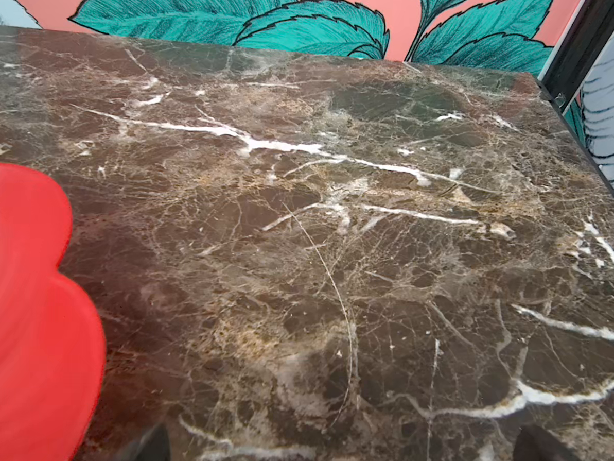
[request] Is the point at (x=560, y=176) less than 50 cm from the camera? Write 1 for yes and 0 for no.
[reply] 1
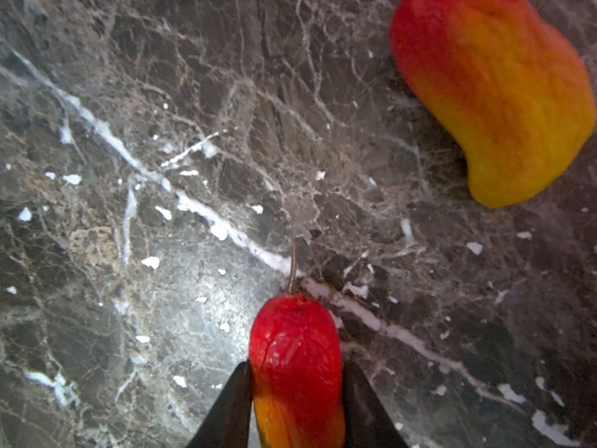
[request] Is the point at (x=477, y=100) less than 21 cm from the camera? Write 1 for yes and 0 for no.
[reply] 1
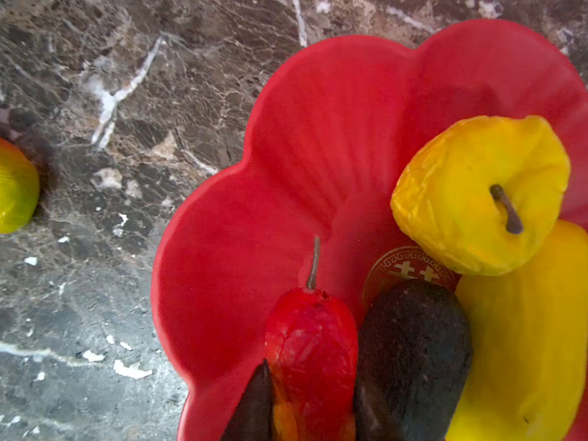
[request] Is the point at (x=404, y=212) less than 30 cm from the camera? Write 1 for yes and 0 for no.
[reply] 1
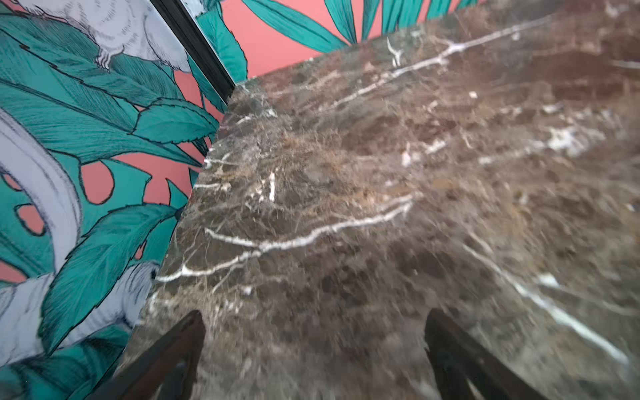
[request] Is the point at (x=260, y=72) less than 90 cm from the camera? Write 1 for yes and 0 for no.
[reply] 1
